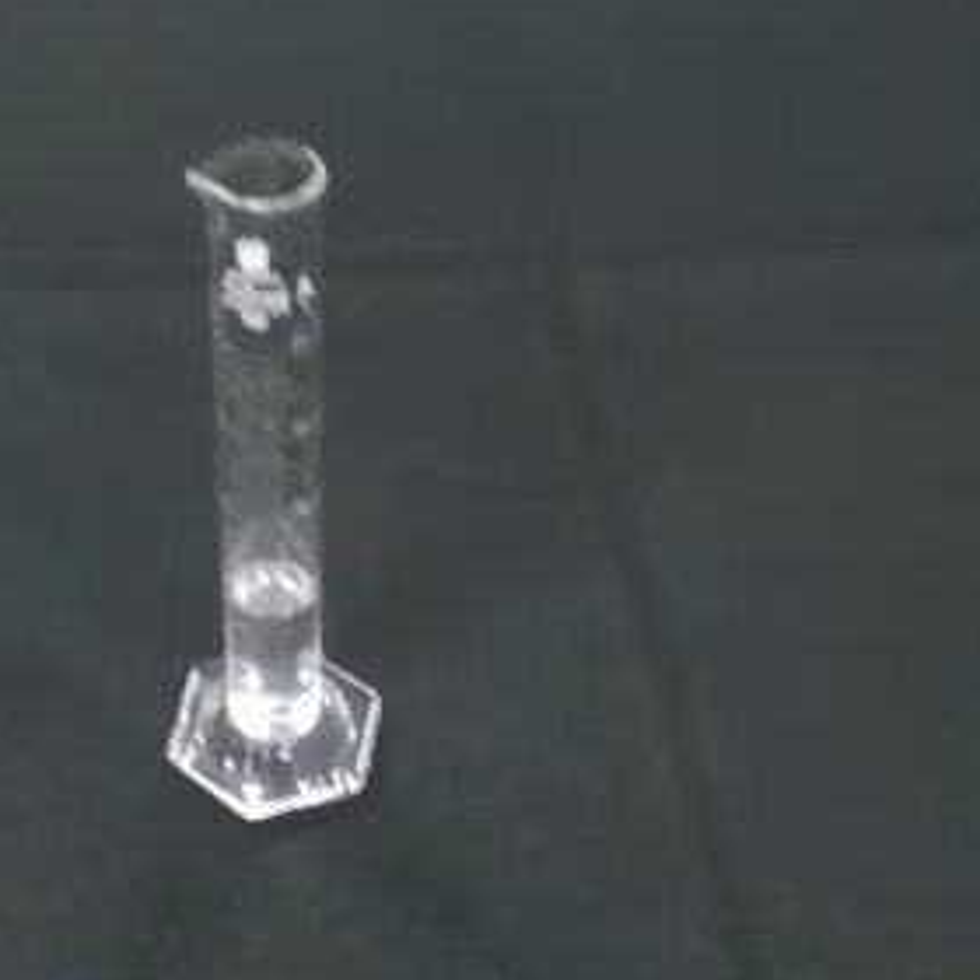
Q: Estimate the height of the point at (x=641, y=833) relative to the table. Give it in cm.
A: 0.0
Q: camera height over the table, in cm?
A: 47.3
